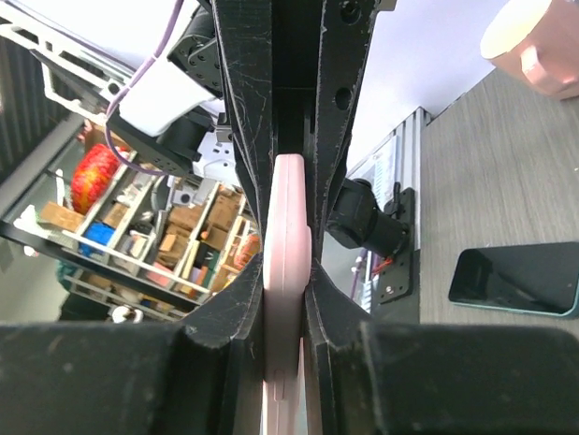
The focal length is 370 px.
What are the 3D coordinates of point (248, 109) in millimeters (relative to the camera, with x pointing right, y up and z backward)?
(-17, 45, -154)

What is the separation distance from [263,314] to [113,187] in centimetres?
358.7

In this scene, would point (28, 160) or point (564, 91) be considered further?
point (28, 160)

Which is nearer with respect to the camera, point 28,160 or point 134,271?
point 134,271

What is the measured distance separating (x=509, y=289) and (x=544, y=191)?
11.6cm

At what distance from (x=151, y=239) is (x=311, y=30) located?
133.69 inches

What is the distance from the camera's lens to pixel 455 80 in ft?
2.195

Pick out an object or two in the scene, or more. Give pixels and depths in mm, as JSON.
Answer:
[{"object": "pink cup", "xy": [542, 41], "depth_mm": 350}]

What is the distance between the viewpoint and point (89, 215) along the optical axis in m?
3.106

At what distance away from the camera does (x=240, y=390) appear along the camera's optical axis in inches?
2.31

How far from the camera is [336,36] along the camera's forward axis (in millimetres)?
145

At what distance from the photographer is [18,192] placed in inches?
130.50

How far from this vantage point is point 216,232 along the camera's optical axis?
3.712 meters

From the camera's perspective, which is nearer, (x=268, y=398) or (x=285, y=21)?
(x=268, y=398)

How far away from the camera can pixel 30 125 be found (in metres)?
3.493

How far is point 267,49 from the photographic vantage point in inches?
5.76

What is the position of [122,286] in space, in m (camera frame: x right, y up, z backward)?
(-1.398, -0.579, -3.048)

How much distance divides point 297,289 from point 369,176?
72.2 centimetres
